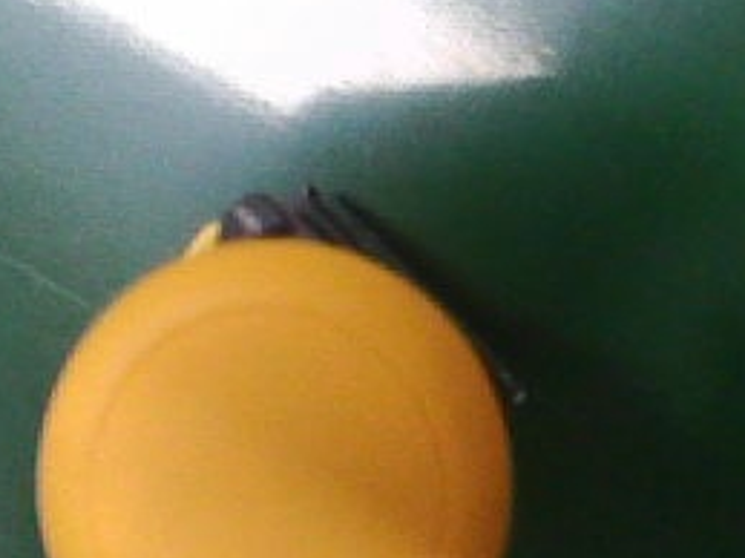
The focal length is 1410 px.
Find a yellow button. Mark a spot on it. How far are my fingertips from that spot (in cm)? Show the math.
Where the fingertips would meet: pixel (406, 522), depth ≈ 11.7 cm
Yellow button: pixel (274, 490), depth ≈ 11.7 cm
Ahead = object depth - fingertip depth = 11.7 - 11.7 = 0.0 cm
Right of the fingertips ≈ -1.1 cm
Down from the fingertips ≈ -0.3 cm
Distance = √(ahead² + right² + down²) = √(0.0² + (-1.1)² + (-0.3)²) = 1.1 cm
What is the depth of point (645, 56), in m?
0.186
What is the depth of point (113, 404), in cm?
11.9
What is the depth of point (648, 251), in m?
0.185
